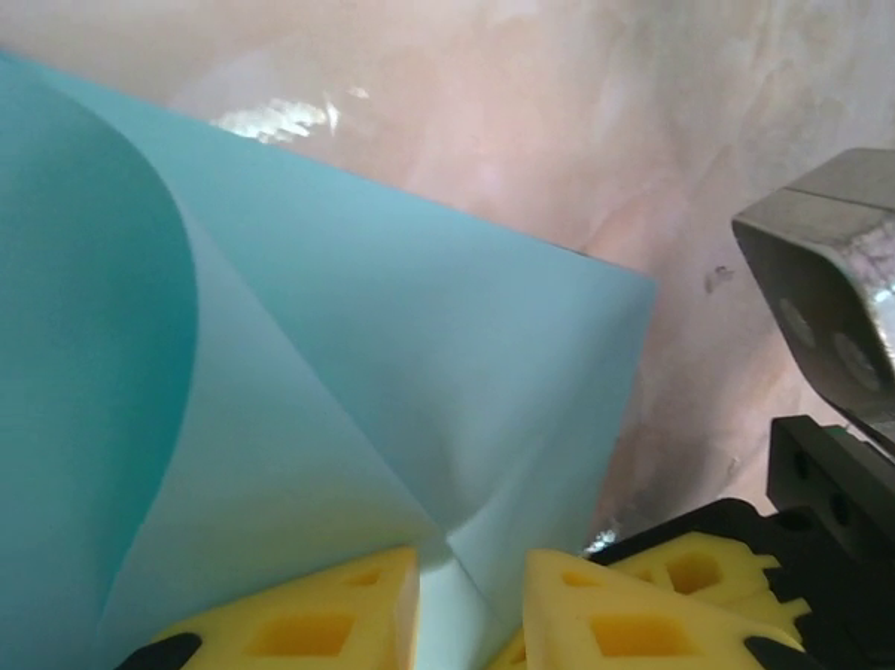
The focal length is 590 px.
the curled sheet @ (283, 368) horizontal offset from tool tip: Left: 2.3 cm
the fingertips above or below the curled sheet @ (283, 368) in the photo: Below
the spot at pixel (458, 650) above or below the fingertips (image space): Below
